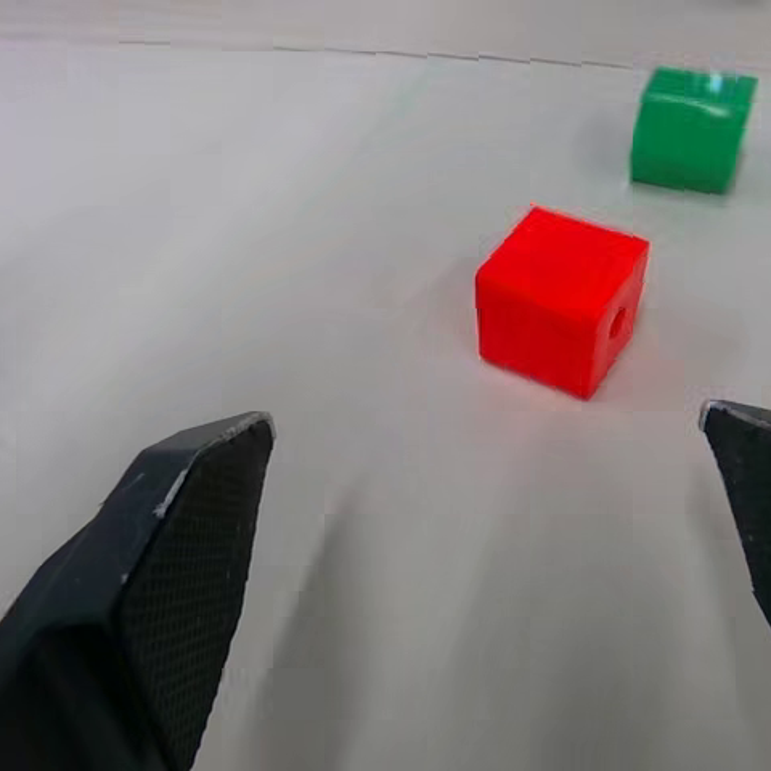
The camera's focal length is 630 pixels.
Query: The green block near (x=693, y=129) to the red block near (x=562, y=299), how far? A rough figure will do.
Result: 3 inches
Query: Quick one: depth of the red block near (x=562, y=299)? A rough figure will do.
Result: 5 inches
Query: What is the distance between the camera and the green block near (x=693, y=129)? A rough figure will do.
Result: 7 inches
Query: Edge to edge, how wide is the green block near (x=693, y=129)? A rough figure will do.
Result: 1 inch
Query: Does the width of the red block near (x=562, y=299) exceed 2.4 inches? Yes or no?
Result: no
